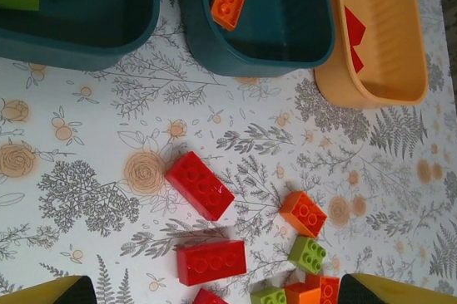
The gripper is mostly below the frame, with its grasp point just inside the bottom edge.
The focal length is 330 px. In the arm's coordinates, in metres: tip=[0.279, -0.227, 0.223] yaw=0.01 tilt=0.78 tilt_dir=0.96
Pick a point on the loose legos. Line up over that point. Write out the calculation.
Loose legos: at (211, 262)
Where the gripper would land: (91, 248)
Error right in the image ≈ 0.104 m
Error up in the image ≈ -0.016 m
Image right, in the arm's axes = (cos(yaw), sin(yaw)) = (cos(0.01), sin(0.01)) = (1.000, 0.010)
Image up, in the arm's axes = (-sin(yaw), cos(yaw)) = (-0.010, 1.000)
Move = error right × image right + error up × image up = 0.104 × (1.000, 0.010) + (-0.016) × (-0.010, 1.000) = (0.104, -0.015) m
Goal = tip + move = (0.279, -0.227) + (0.104, -0.015) = (0.383, -0.242) m
Distance to move = √(0.104² + (-0.015)²) = 0.105 m
Lined up before moving (within 0.02 m)? 0.105 ≥ 0.02, so no
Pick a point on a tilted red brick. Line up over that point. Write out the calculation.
Tilted red brick: at (199, 185)
Where the gripper would land: (91, 248)
Error right in the image ≈ 0.091 m
Error up in the image ≈ 0.054 m
Image right, in the arm's axes = (cos(yaw), sin(yaw)) = (cos(0.01), sin(0.01)) = (1.000, 0.010)
Image up, in the arm's axes = (-sin(yaw), cos(yaw)) = (-0.010, 1.000)
Move = error right × image right + error up × image up = 0.091 × (1.000, 0.010) + 0.054 × (-0.010, 1.000) = (0.090, 0.055) m
Goal = tip + move = (0.279, -0.227) + (0.090, 0.055) = (0.369, -0.172) m
Distance to move = √(0.090² + 0.055²) = 0.105 m
Lined up before moving (within 0.02 m)? 0.105 ≥ 0.02, so no
